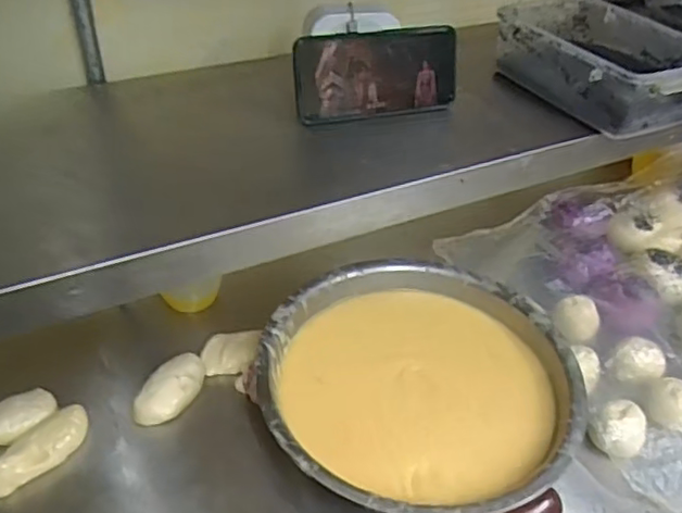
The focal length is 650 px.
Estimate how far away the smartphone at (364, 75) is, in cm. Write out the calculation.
Edges: (294, 82), (455, 68)
Actual size parallel to the image plane ≈ 15.4 cm
Size in pixels = √((455 − 294)² + (82 − 68)²) = 162 px
Depth = focal length × actual size / size in pixels = 650 × 15.4 / 162 = 61.8 cm
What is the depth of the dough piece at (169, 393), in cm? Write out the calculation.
Edges: (135, 422), (201, 360)
Actual size parallel to the image plane ≈ 9.8 cm
Size in pixels = √((201 − 135)² + (422 − 360)²) = 91 px
Depth = focal length × actual size / size in pixels = 650 × 9.8 / 91 = 70.0 cm
